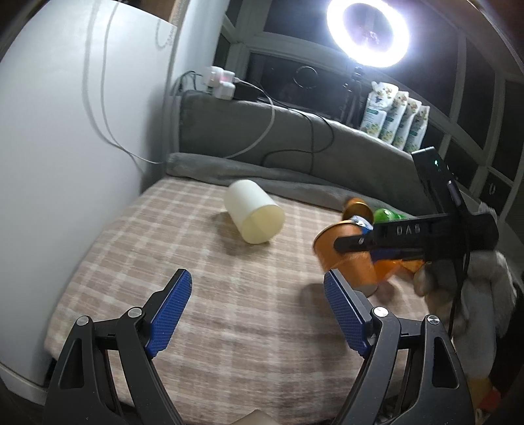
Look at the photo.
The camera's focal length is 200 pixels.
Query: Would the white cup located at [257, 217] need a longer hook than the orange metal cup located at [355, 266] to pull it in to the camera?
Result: Yes
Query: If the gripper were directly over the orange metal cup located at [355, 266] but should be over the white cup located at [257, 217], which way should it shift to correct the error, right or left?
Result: Left
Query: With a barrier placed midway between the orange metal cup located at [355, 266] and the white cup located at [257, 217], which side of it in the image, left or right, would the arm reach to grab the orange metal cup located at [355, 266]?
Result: Right
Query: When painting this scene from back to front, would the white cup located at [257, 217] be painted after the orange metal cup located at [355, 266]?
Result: No
